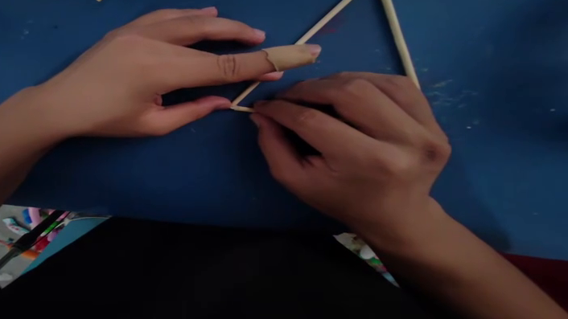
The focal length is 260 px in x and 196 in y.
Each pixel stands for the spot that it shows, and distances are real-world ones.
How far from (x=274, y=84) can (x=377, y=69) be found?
0.231ft

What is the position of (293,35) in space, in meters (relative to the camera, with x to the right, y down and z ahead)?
(0.009, -0.112, 0.181)

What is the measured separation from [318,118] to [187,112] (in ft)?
0.259

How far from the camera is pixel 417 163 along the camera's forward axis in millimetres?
164

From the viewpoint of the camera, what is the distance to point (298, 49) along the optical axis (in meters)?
0.136

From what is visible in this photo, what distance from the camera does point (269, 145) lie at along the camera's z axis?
0.193 m

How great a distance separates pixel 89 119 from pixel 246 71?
9.8cm

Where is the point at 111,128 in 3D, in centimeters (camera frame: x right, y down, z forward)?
(-10.0, -2.2, 13.5)

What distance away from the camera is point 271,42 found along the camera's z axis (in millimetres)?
178

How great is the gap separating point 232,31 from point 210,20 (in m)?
0.017

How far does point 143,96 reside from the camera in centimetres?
11.9

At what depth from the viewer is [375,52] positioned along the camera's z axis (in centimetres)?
20.7

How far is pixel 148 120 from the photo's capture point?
0.467 ft

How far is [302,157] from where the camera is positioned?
0.639ft

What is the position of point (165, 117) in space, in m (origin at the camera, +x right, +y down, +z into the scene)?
(-0.071, -0.034, 0.151)

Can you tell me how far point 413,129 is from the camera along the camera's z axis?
16.5 centimetres
